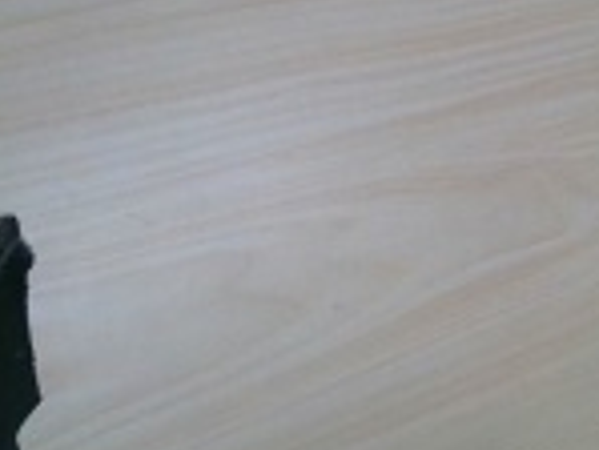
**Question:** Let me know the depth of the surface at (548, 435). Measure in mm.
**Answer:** 310 mm from the camera.

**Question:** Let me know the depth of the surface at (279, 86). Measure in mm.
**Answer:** 311 mm from the camera.

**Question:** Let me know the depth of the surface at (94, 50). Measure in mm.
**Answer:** 291 mm from the camera.

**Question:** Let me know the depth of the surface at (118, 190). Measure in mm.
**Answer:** 281 mm from the camera.

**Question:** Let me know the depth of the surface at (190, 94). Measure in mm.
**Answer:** 299 mm from the camera.

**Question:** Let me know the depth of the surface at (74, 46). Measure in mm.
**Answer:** 289 mm from the camera.

